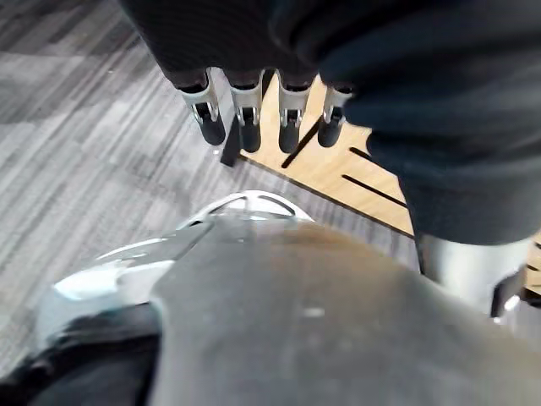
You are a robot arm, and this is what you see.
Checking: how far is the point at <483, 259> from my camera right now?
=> 0.092 m
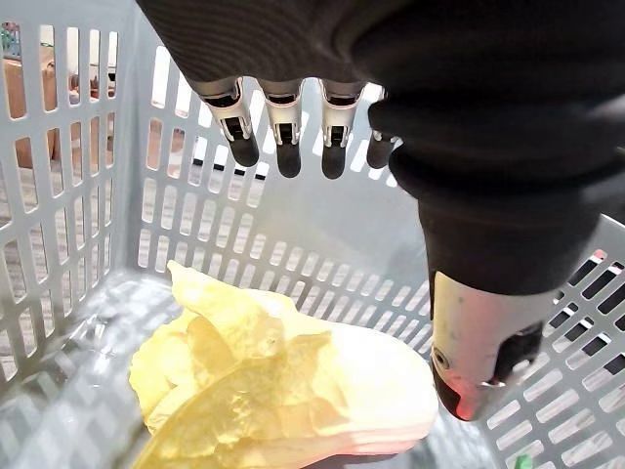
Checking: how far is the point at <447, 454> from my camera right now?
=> 0.227 m
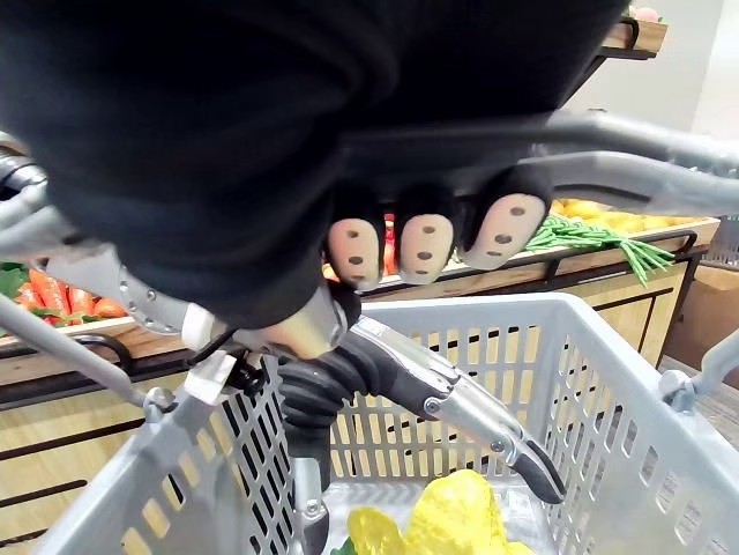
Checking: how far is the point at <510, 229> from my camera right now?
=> 0.085 m
